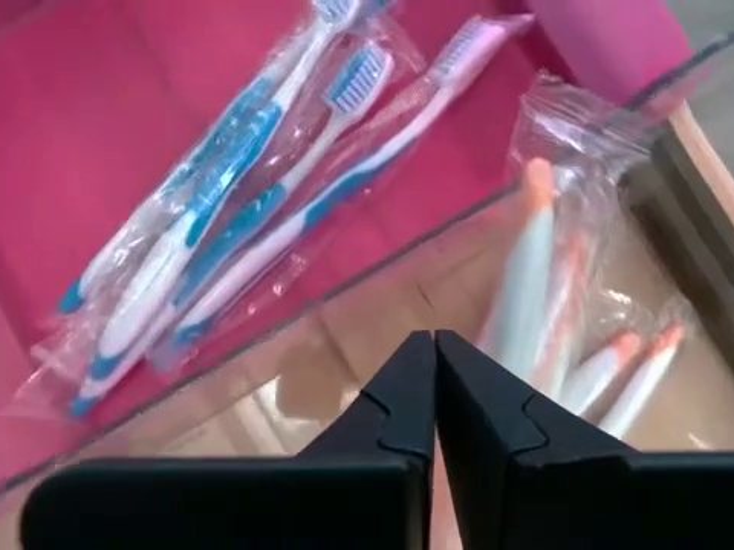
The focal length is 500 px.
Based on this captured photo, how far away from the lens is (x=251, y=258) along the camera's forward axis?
0.606 ft

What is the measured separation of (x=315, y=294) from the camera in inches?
7.60

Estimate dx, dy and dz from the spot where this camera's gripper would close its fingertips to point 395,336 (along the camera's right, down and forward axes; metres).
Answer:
(-0.006, 0.006, 0.083)

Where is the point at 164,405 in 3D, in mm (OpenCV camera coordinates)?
(-78, 51, 198)

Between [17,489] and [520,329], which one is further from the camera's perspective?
[17,489]

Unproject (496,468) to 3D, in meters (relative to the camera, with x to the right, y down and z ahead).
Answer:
(0.017, 0.026, 0.065)

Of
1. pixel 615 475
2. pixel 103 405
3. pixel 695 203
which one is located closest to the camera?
pixel 615 475

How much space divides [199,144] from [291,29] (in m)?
0.055

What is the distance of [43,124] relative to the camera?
209mm

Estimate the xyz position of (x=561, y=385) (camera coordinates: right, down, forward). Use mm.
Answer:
(70, 40, 176)

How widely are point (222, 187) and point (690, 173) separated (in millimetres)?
165

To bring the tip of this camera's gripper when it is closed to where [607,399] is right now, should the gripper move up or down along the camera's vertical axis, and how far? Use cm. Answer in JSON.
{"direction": "down", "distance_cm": 2.7}

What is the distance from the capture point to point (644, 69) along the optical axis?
0.134 metres

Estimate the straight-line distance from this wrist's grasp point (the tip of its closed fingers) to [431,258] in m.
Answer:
0.087

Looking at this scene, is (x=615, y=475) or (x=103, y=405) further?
(x=103, y=405)

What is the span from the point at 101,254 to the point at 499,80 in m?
0.164

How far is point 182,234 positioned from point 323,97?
0.070m

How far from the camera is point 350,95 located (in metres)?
0.184

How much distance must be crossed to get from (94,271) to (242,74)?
0.095 meters

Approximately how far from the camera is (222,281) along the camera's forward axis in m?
0.183

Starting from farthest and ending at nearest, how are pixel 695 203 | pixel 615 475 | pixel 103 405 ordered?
pixel 103 405 → pixel 695 203 → pixel 615 475

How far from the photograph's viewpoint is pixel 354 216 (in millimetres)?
190

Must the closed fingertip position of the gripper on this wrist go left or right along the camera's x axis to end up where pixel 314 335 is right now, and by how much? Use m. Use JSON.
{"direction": "left", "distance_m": 0.037}

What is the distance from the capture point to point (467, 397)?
0.254ft

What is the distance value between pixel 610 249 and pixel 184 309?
15.7cm

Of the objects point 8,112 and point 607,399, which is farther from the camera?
point 8,112

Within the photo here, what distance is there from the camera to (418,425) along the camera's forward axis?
66 mm
